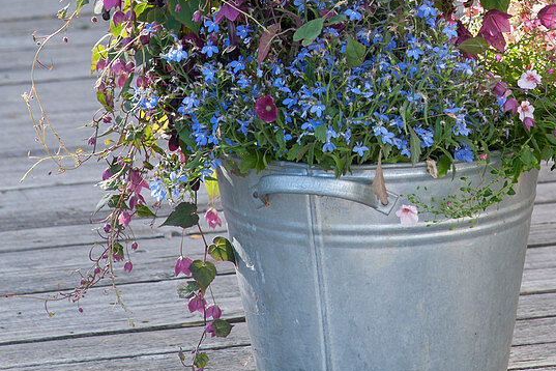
How far is the bucket handle from where the picture was taken? Reply in plain English.
=> About 2.18 meters from the camera.
Need depth of the spot at 554,350 from the camera. Reply in plain English.
=> The spot at 554,350 sits about 2.53 meters away.
What depth would a depth sensor at the camera report for the galvanized metal bucket? Reply in plain English.
=> About 2.22 meters from the camera.
depth of the spot at 320,112
Reply in plain English.
=> Maybe 2.14 meters.
Is the spot at 156,370 more than 1 meter from where the picture was taken? (Y/N)
=> Y
Tell me the distance from the viewpoint to the spot at 314,360. Reply in plain English.
=> 2.25 meters.
